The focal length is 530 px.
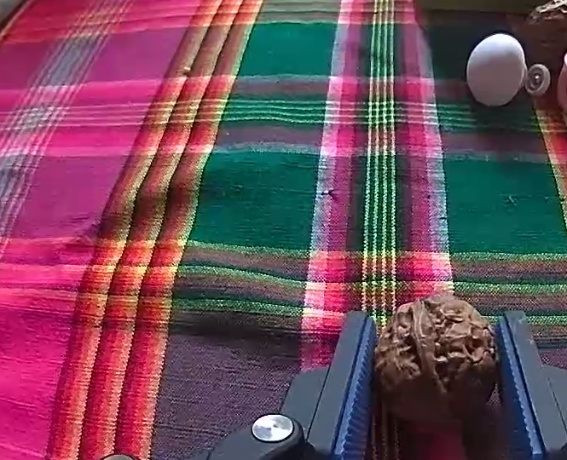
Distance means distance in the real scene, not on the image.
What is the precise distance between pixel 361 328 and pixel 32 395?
0.307 ft

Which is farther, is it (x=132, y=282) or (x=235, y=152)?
(x=235, y=152)

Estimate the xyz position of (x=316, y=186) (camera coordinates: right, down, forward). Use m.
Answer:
(0.010, -0.013, 0.159)

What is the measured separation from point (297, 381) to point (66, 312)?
0.263ft

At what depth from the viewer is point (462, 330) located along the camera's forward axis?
0.338 feet

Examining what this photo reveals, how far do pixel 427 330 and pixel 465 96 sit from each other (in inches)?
4.10

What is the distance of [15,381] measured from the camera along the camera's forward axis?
0.13 m

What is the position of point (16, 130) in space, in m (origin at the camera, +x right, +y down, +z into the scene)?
(-0.113, -0.037, 0.194)

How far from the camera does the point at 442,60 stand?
7.38 inches

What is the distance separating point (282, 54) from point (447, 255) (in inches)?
4.27

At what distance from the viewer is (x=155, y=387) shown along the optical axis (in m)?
0.13

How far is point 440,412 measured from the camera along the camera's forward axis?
4.02 inches

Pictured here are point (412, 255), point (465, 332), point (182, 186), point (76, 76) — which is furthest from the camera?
point (76, 76)

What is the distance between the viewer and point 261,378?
12.7 cm

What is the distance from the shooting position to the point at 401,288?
13.5cm

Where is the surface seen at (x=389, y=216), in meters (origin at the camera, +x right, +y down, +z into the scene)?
(0.030, -0.004, 0.149)

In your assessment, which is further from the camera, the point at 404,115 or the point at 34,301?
the point at 404,115

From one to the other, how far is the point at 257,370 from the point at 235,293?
0.02 m

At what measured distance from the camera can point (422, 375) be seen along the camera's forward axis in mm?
101

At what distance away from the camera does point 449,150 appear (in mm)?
161

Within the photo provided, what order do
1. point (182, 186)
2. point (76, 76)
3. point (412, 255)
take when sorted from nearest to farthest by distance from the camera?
point (412, 255) → point (182, 186) → point (76, 76)

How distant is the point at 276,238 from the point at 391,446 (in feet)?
0.22

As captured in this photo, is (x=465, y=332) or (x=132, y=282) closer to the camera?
(x=465, y=332)
